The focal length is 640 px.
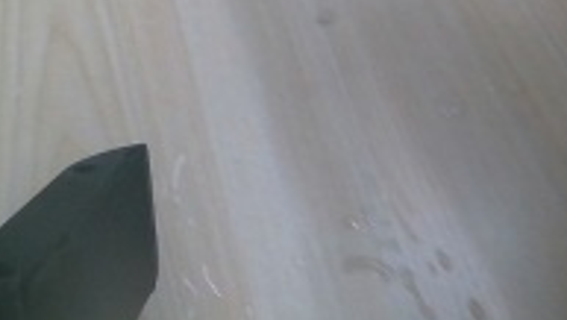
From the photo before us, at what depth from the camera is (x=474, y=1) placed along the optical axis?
0.191 metres

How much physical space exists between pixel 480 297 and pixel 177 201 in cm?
7.9

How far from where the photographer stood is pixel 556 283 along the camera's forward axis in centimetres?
14.8

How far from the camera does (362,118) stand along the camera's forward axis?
17.5cm

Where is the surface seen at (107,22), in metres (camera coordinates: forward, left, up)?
(0.200, 0.054, 0.043)

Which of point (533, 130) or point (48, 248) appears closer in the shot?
point (48, 248)

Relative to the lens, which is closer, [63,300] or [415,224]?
[63,300]

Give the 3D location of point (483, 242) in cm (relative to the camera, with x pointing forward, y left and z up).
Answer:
(15.5, -5.0, -2.0)

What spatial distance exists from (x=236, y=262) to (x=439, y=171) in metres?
0.057

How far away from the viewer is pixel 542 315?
145 mm

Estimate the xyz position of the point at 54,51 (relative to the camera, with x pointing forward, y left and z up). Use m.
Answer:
(0.197, 0.068, 0.033)

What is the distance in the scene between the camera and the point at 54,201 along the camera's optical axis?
0.288 ft

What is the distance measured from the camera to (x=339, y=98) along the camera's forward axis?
0.179 metres

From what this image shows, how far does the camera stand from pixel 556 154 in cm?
16.4

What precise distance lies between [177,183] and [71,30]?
66 mm

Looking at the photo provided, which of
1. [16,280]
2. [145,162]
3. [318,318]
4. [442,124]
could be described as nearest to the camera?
[16,280]

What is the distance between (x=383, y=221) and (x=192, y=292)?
5.0 cm

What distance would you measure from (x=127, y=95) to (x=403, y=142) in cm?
7.9

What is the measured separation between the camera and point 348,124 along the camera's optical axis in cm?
17.4

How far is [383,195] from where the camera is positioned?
16.4 centimetres

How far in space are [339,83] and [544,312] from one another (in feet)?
0.267

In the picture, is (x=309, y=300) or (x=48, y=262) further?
(x=309, y=300)

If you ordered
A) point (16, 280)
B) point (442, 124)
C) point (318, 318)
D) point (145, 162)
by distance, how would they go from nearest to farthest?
point (16, 280), point (145, 162), point (318, 318), point (442, 124)
